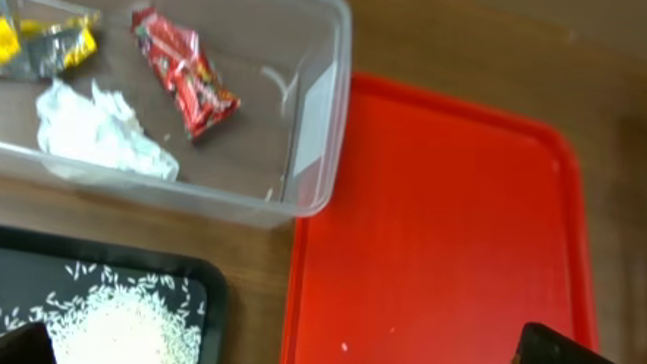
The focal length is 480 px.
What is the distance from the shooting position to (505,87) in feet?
1.777

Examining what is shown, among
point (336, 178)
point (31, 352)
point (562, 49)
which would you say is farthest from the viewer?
point (562, 49)

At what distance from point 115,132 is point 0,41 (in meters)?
0.123

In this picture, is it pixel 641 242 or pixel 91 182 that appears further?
pixel 641 242

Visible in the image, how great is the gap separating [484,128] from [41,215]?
1.385 feet

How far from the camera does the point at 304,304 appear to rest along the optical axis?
387mm

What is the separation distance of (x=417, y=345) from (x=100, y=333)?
25.3 cm

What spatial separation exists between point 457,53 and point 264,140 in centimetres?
25.0

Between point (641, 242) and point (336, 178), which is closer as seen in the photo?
point (336, 178)

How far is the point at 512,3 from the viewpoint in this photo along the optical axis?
574 millimetres

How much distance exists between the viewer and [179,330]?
1.137 ft

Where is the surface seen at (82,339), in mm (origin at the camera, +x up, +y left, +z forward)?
(-111, 169, 322)

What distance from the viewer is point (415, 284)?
0.427 meters

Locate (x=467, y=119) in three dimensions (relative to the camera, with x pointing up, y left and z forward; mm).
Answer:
(65, -148, 504)

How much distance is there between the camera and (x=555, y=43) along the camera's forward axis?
0.592 m

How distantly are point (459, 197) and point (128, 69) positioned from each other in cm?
32.8

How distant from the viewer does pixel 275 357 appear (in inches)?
14.49

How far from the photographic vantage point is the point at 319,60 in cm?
40.5

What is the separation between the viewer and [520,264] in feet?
1.545

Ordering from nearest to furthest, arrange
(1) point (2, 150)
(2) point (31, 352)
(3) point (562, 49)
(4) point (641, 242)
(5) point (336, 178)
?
(2) point (31, 352) < (1) point (2, 150) < (5) point (336, 178) < (4) point (641, 242) < (3) point (562, 49)

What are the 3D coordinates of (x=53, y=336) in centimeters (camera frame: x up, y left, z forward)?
(-10.8, 18.8, 31.7)

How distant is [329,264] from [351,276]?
2.2cm

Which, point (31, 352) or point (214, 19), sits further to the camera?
point (214, 19)
